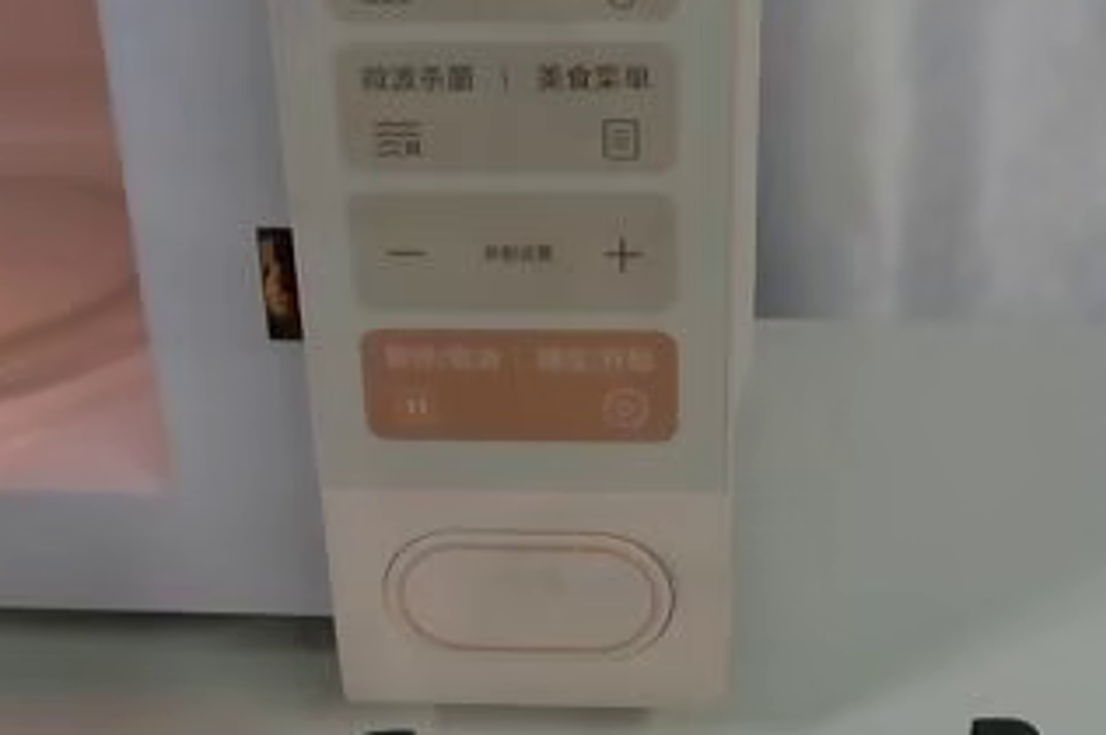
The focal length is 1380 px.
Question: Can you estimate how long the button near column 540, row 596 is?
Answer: I'd put the button near column 540, row 596 at 2.2 in.

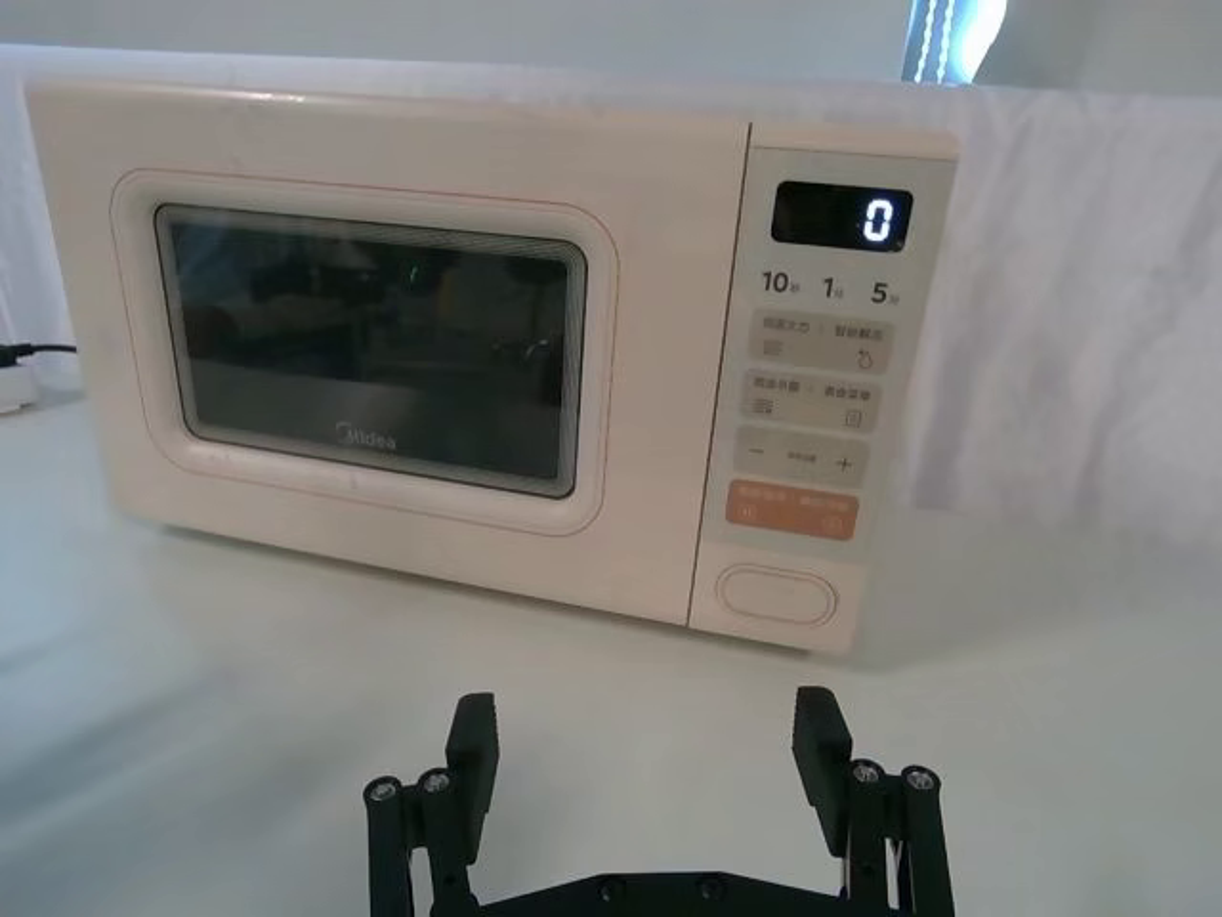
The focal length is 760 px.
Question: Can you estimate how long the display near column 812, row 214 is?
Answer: I'd put the display near column 812, row 214 at 2.0 in.

